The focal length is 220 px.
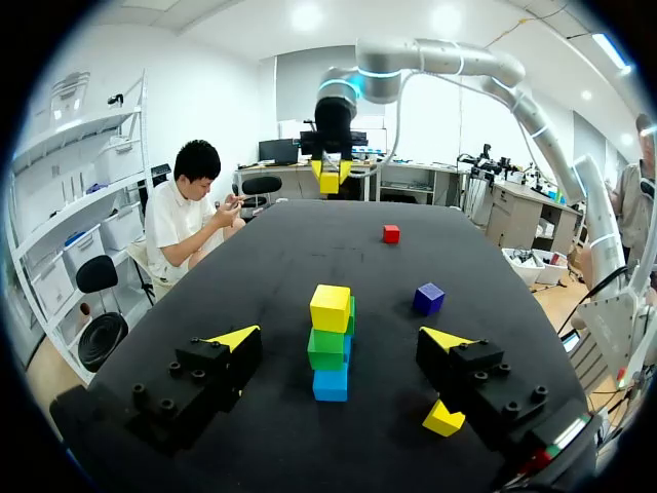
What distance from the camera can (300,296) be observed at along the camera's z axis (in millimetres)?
323

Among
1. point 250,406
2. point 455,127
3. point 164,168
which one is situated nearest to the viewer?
point 250,406

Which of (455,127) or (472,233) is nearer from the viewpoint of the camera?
(472,233)

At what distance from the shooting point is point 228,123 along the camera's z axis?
2.192 metres

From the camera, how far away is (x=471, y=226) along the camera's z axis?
0.566 metres

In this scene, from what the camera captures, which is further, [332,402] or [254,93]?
[254,93]

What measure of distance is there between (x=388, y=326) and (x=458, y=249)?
11.58 inches

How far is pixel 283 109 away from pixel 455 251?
3437 millimetres

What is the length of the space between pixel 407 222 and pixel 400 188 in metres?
2.265

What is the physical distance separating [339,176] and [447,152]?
114.27 inches

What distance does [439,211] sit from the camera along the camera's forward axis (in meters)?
0.682

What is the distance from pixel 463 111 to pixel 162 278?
3667 mm

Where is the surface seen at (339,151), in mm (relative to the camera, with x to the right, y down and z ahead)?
(1, -194, 391)

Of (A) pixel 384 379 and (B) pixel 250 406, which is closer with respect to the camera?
(B) pixel 250 406

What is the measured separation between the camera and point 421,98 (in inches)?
89.63

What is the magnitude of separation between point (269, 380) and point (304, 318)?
0.103m

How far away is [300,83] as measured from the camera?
256.8 cm

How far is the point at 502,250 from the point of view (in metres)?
1.561

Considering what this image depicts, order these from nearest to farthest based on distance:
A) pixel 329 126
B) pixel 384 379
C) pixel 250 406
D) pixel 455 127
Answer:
pixel 250 406, pixel 384 379, pixel 329 126, pixel 455 127

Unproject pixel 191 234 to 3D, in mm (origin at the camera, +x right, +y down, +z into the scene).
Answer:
(-738, -82, 902)

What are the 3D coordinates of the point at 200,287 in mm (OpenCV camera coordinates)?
(-252, 66, 334)

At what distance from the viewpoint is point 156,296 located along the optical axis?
886mm

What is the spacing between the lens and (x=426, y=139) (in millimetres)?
2517
